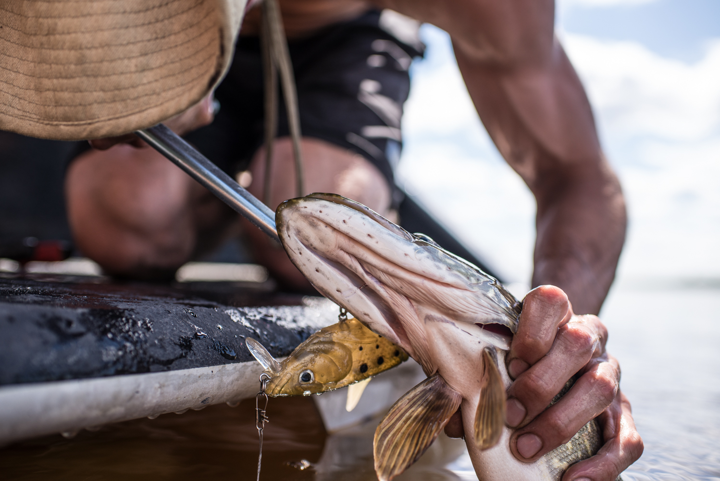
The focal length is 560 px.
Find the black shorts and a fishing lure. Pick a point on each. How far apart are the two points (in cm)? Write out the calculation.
Black shorts: at (327, 95), depth ~ 52.9 cm
Fishing lure: at (330, 360), depth ~ 25.0 cm
Difference in the image plane ~ 19.2 cm
Depth difference = 52.9 - 25.0 = 27.9 cm
Straight-line distance = sqrt(difference in the image plane**2 + depth difference**2) = sqrt(19.2**2 + 27.9**2) = 33.9 cm
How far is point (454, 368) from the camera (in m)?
0.240
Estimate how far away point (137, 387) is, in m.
0.220
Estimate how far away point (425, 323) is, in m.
0.241
